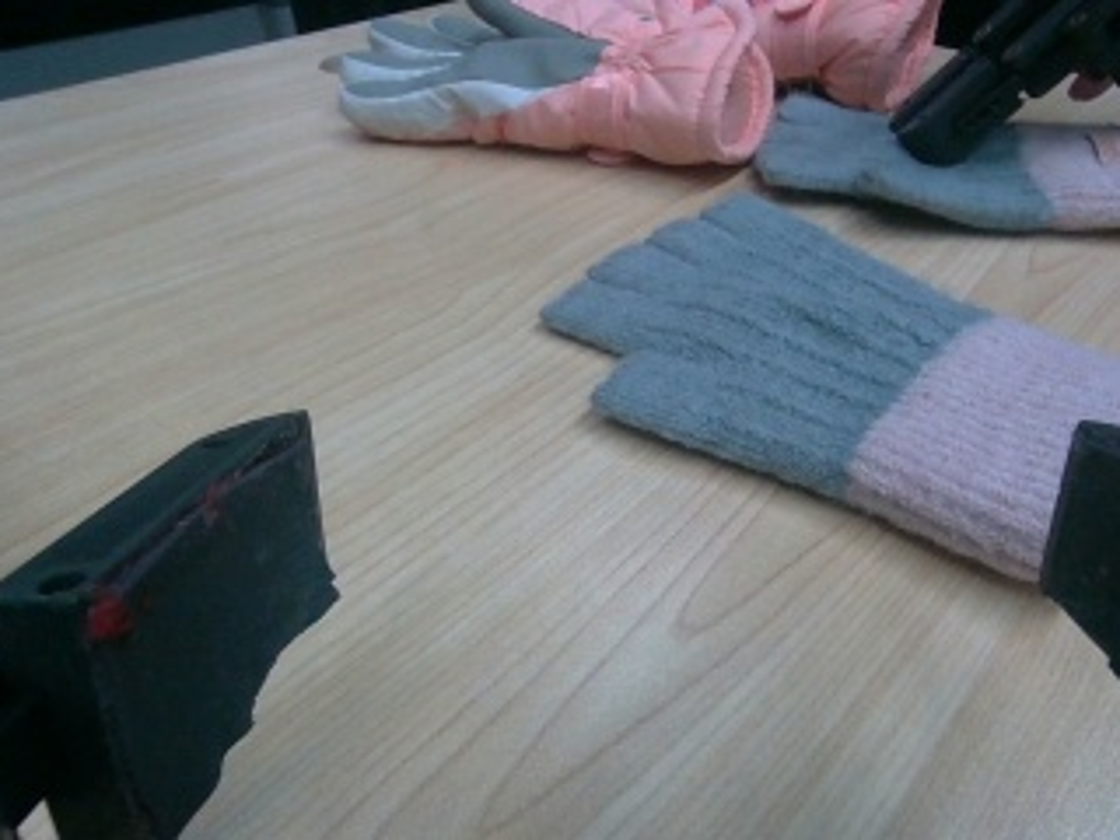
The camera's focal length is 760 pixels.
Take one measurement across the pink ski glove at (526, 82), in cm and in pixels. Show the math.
Physical size: about 19.2 cm
Endpoints: (344, 82), (771, 82)
Size in the image = 771 - 344 = 427 px
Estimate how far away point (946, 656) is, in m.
0.144
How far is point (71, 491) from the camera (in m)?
0.179
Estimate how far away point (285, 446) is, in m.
0.086
